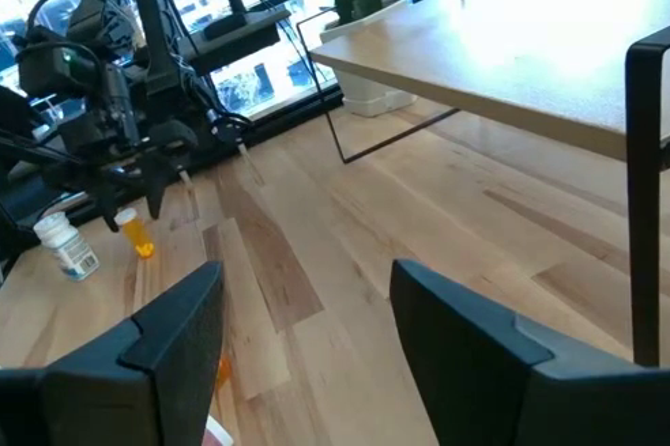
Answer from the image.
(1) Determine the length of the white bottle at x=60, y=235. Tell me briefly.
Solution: Roughly 3.5 inches.
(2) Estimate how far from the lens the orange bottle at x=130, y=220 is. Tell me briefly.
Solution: 21.1 inches.
